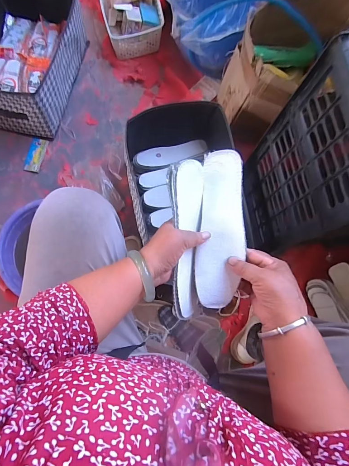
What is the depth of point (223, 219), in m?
0.374
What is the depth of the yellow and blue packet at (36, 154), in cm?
88.6
